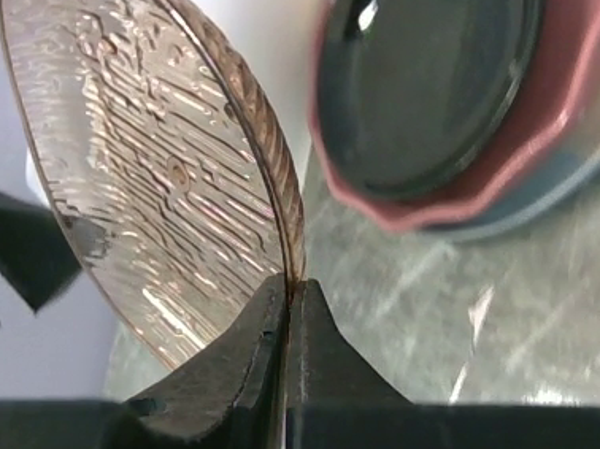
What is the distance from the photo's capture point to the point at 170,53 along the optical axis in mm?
144

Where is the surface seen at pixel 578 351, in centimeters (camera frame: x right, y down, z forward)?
(10.8, 4.9, 23.9)

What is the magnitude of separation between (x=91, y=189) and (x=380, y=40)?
0.602 feet

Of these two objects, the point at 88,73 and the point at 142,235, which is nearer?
the point at 88,73

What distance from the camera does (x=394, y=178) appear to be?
28.8 cm

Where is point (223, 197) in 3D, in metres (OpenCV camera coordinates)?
(-0.019, -0.007, 0.158)

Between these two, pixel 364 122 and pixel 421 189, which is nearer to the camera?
pixel 421 189

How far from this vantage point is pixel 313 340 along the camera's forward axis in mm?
100

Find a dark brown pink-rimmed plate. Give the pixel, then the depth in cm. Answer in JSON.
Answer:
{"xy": [445, 34], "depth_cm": 28.7}

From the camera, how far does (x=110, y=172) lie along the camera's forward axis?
19.5 centimetres

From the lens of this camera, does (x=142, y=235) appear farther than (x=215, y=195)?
Yes

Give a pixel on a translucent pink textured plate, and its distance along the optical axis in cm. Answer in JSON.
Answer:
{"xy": [151, 154], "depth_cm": 17.5}

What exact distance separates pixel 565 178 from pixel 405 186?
2.71 inches

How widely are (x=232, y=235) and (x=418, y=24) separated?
19.0 centimetres

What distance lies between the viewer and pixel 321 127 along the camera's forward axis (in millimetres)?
343

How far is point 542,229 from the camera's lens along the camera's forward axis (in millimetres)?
259

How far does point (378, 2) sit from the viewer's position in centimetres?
32.6

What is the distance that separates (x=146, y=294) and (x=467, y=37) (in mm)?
176

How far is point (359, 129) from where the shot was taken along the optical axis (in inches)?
12.76
